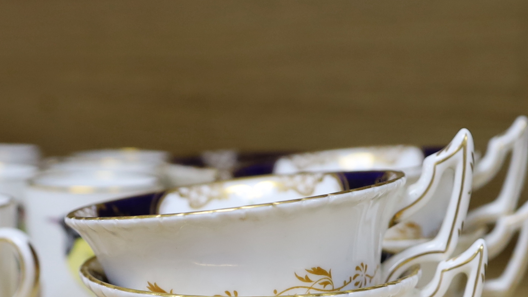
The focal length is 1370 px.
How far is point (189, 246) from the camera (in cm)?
36.6
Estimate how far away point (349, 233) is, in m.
0.376
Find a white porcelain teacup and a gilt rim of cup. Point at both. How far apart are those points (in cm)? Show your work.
White porcelain teacup: pixel (268, 231), depth ≈ 36.4 cm
Gilt rim of cup: pixel (96, 267), depth ≈ 39.5 cm
Gap across the image ≈ 5.0 cm
Depth gap = 39.5 - 36.4 = 3.1 cm
Total distance = √(gap across the image² + depth gap²) = √(5.0² + 3.1²) = 5.9 cm
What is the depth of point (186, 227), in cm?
36.1
